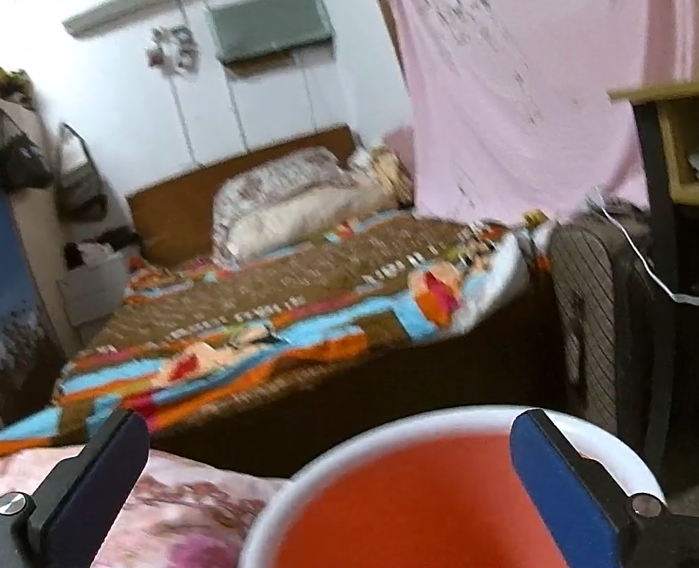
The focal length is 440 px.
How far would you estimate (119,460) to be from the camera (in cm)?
8.6

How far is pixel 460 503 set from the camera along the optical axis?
1.146 ft

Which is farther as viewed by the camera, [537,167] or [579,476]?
[537,167]

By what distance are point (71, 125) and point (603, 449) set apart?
290.8 centimetres

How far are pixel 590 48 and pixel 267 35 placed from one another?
2081 mm

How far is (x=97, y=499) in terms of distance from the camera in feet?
0.24

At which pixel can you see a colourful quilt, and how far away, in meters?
(272,324), 1.000 meters

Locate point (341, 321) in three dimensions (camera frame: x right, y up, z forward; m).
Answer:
(-0.015, -0.071, 0.825)

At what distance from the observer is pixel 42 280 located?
1745 millimetres

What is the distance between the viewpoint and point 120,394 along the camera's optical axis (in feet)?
2.24

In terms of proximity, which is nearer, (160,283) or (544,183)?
(544,183)

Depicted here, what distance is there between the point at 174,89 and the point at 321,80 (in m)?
0.92

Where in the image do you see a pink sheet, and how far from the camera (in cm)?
(525,25), 97.3 cm

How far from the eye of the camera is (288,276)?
56.76 inches

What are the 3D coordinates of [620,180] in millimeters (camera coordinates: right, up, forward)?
(625, 235, 842)

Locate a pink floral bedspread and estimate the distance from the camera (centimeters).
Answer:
(158,563), 19.7 centimeters

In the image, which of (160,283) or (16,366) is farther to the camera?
(160,283)

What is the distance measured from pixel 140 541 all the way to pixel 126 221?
2.54m

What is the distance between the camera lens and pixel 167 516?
0.24 m

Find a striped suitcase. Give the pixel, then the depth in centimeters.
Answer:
(597, 310), 64.4 centimeters

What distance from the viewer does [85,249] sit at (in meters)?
2.03
